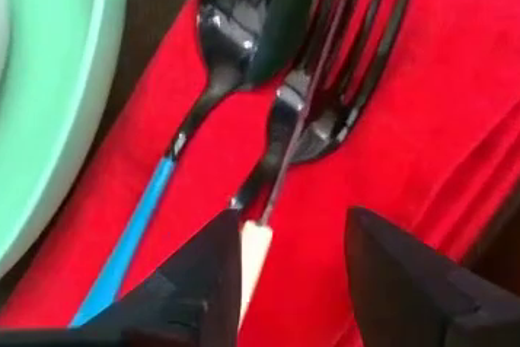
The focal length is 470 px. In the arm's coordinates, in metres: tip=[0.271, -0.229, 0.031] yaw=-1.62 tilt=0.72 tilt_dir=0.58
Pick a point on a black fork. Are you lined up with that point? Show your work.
Black fork: at (345, 92)
Spot straight below the gripper: (328, 230)
Gap right in the picture ≈ 0.007 m
Gap up in the picture ≈ 0.038 m
Picture right, in the arm's axes = (cos(yaw), sin(yaw)) = (cos(-1.62), sin(-1.62)) = (-0.049, -0.999)
Picture up, in the arm's axes = (-sin(yaw), cos(yaw)) = (0.999, -0.049)
Move = gap right · picture right + gap up · picture up = 0.007 · (-0.049, -0.999) + 0.038 · (0.999, -0.049) = (0.038, -0.009) m
Target = tip + move = (0.271, -0.229) + (0.038, -0.009) = (0.309, -0.238) m
Distance to move = √(0.038² + (-0.009)²) = 0.039 m
Lined up (within 0.02 m)? 0.039 ≥ 0.02, so no
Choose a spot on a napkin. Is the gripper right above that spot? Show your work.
Napkin: at (504, 48)
Spot straight below the gripper: (328, 230)
Gap right in the picture ≈ 0.048 m
Gap up in the picture ≈ 0.042 m
Picture right, in the arm's axes = (cos(yaw), sin(yaw)) = (cos(-1.62), sin(-1.62)) = (-0.049, -0.999)
Picture up, in the arm's axes = (-sin(yaw), cos(yaw)) = (0.999, -0.049)
Move = gap right · picture right + gap up · picture up = 0.048 · (-0.049, -0.999) + 0.042 · (0.999, -0.049) = (0.040, -0.050) m
Target = tip + move = (0.271, -0.229) + (0.040, -0.050) = (0.311, -0.279) m
Distance to move = √(0.040² + (-0.050)²) = 0.064 m
Lined up (within 0.02 m)? 0.064 ≥ 0.02, so no
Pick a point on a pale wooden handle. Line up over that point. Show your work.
Pale wooden handle: at (255, 234)
Spot straight below the gripper: (328, 230)
Gap right in the picture ≈ -0.021 m
Gap up in the picture ≈ -0.001 m
Picture right, in the arm's axes = (cos(yaw), sin(yaw)) = (cos(-1.62), sin(-1.62)) = (-0.049, -0.999)
Picture up, in the arm's axes = (-sin(yaw), cos(yaw)) = (0.999, -0.049)
Move = gap right · picture right + gap up · picture up = -0.021 · (-0.049, -0.999) + (-0.001) · (0.999, -0.049) = (0.000, 0.021) m
Target = tip + move = (0.271, -0.229) + (0.000, 0.021) = (0.271, -0.208) m
Distance to move = √(0.000² + 0.021²) = 0.021 m
Already lined up (within 0.02 m)? 0.021 ≥ 0.02, so no
